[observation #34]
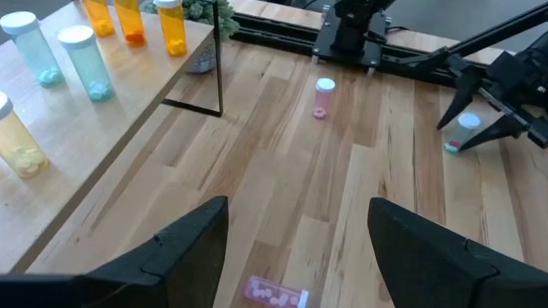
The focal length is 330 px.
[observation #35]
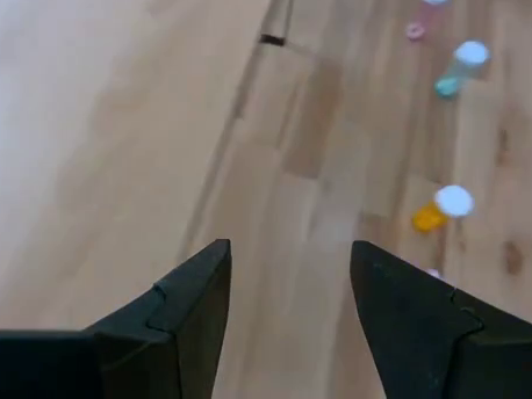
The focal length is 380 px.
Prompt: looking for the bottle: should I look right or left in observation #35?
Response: right

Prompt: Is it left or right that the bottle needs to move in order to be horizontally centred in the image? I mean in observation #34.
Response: right

